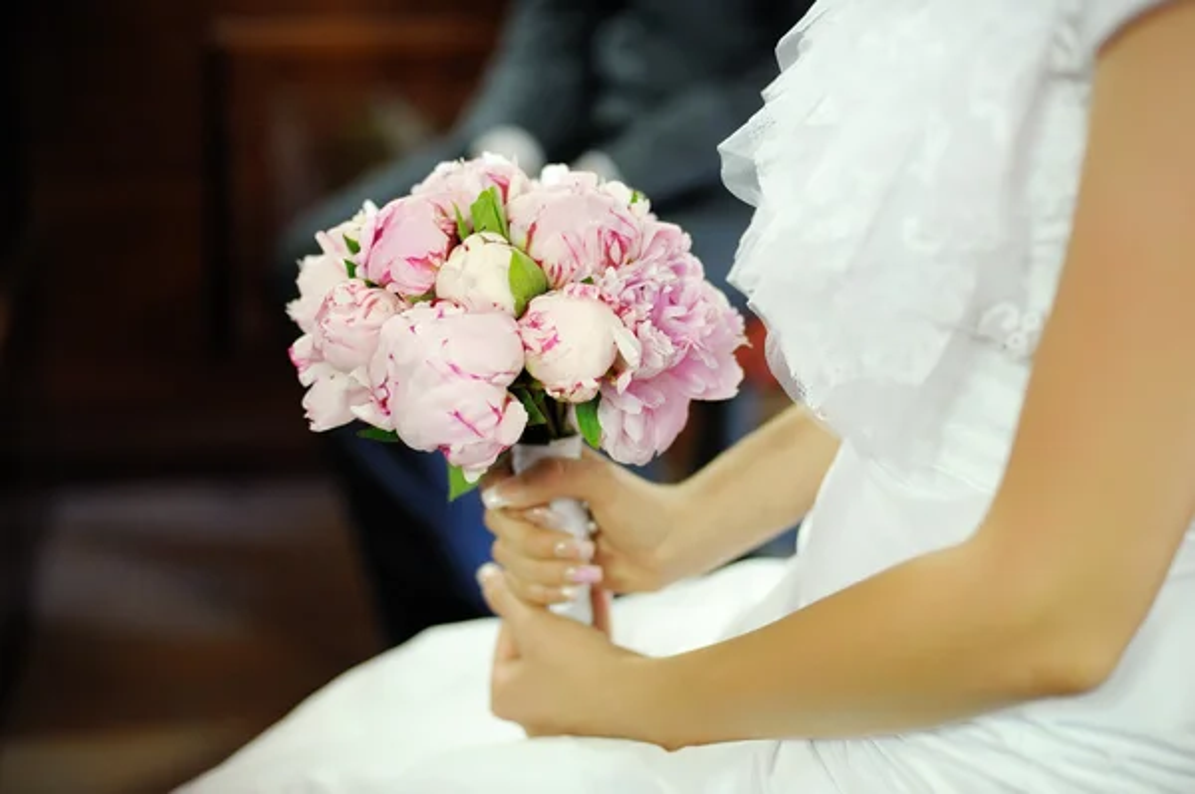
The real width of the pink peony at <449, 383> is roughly 8 cm.
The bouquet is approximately 23 cm in width.
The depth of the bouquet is 118 cm.
